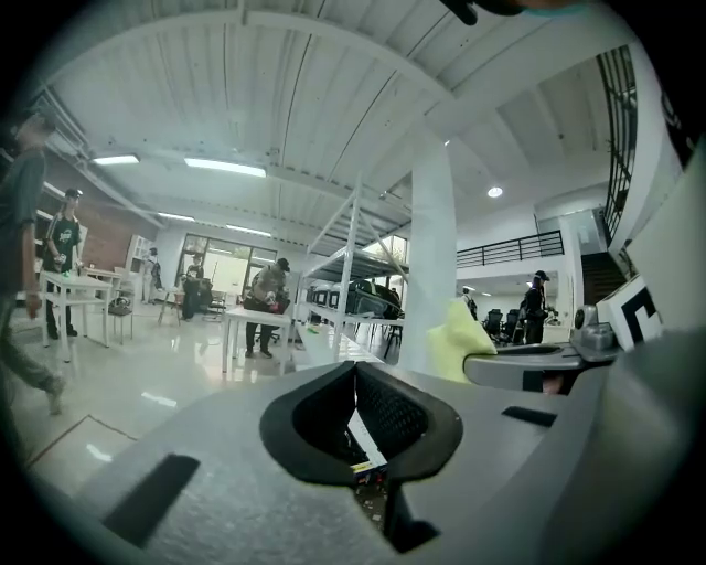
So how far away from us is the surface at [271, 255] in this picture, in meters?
4.88 meters
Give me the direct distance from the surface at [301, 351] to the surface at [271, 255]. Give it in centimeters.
340 centimeters
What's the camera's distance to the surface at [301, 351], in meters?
2.67 meters
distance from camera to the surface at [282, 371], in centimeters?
190 centimeters
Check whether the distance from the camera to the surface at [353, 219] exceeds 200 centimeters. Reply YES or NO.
NO
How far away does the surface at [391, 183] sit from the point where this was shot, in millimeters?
2375 millimeters
